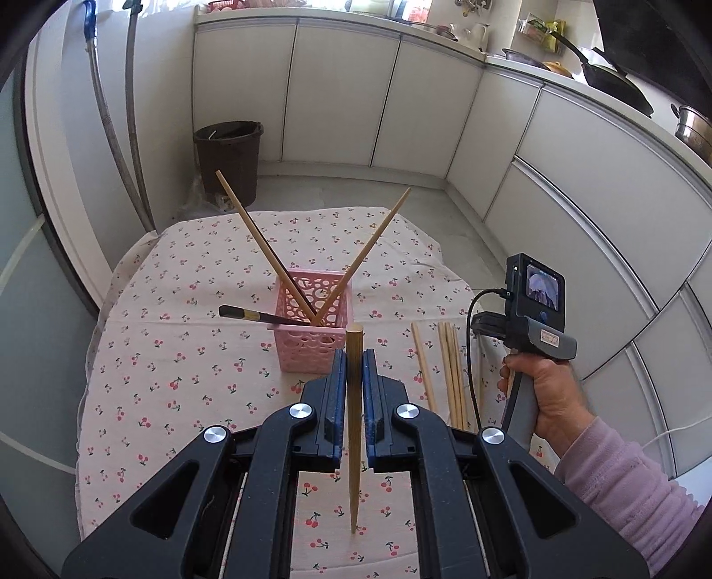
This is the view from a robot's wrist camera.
Input: Tell me the distance from the camera to the loose chopsticks @ (450, 369).
Output: It's 34.2 cm away.
Input: Camera-to-point at (523, 248) range?
Output: Depth: 82.0 cm.
Input: distance between the pink basket @ (312, 352) and the loose chopsticks @ (450, 369)?
Output: I'd say 19.1 cm.
Input: The point at (257, 267) and the cherry tablecloth @ (178, 311): which one is nearer to the camera?
Output: The cherry tablecloth @ (178, 311), I think.
Input: Find which of the point at (414, 196) and the pink basket @ (312, 352) lies farther from the camera.
Output: Probably the point at (414, 196).
